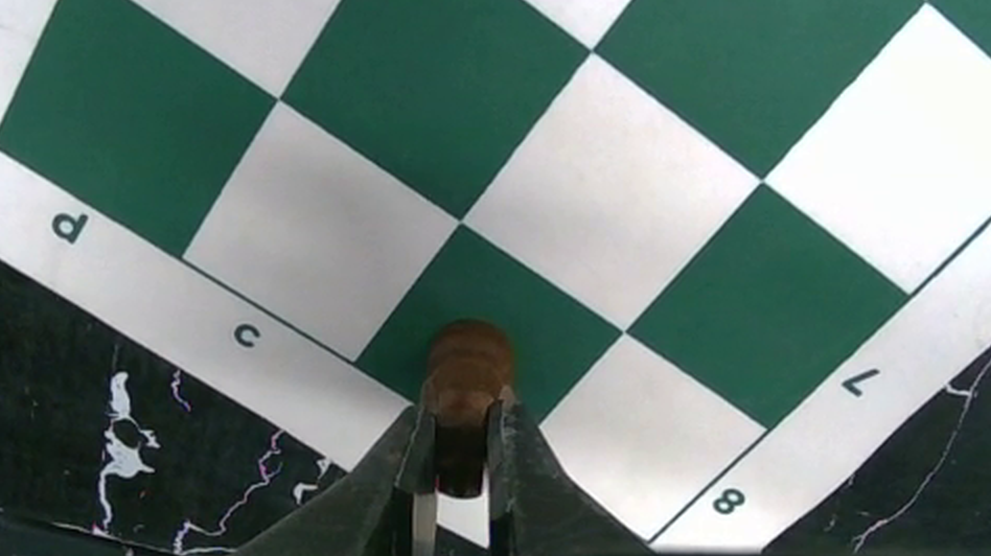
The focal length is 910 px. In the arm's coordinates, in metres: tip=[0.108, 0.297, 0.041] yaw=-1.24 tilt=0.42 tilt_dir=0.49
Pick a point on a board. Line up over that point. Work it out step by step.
Board: pixel (699, 90)
Going straight down, the gripper lands at: (460, 422)
Gap right in the picture ≈ 0.037 m
Gap up in the picture ≈ 0.051 m
Picture right, in the arm's axes = (cos(yaw), sin(yaw)) = (cos(-1.24), sin(-1.24)) = (0.325, -0.946)
Picture up, in the arm's axes = (-sin(yaw), cos(yaw)) = (0.946, 0.325)
Move = gap right * picture right + gap up * picture up = 0.037 * (0.325, -0.946) + 0.051 * (0.946, 0.325) = (0.060, -0.018) m
Goal = tip + move = (0.108, 0.297) + (0.060, -0.018) = (0.168, 0.279) m
Distance to move = sqrt(0.060^2 + (-0.018)^2) = 0.063 m
Lined up to begin with (within 0.02 m)? 0.063 >= 0.02, so no
